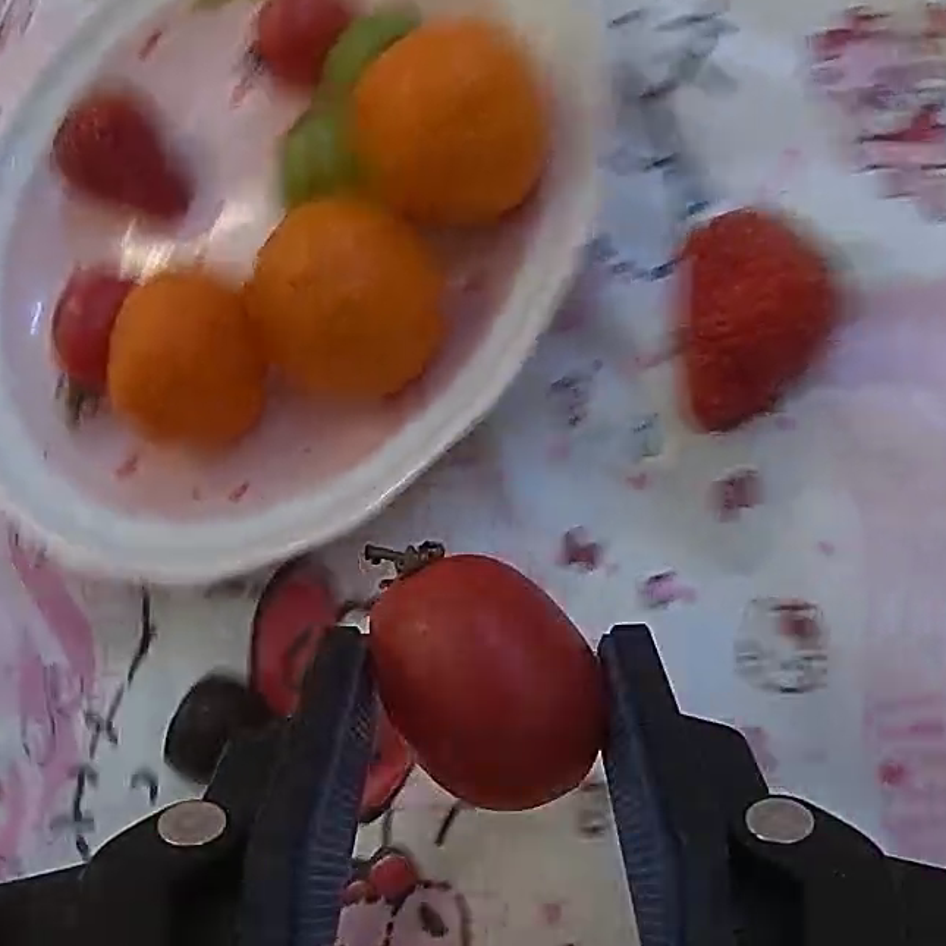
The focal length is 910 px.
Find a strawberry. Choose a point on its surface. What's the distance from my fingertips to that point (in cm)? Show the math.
Where the fingertips would meet: at (493, 673), depth ≈ 12.9 cm
Strawberry: at (761, 299), depth ≈ 15.1 cm
Ahead = object depth - fingertip depth = 15.1 - 12.9 = 2.2 cm
Right of the fingertips ≈ 4.7 cm
Down from the fingertips ≈ -5.8 cm
Total distance = sqrt(ahead^2 + right^2 + down^2) = sqrt(2.2^2 + 4.7^2 + (-5.8)^2) = 7.8 cm
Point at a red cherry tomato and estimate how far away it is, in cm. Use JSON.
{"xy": [298, 27], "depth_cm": 22.1}
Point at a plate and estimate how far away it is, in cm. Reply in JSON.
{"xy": [119, 503], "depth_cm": 20.9}
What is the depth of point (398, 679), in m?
0.116
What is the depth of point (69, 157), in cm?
23.5
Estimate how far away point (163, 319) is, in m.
0.196
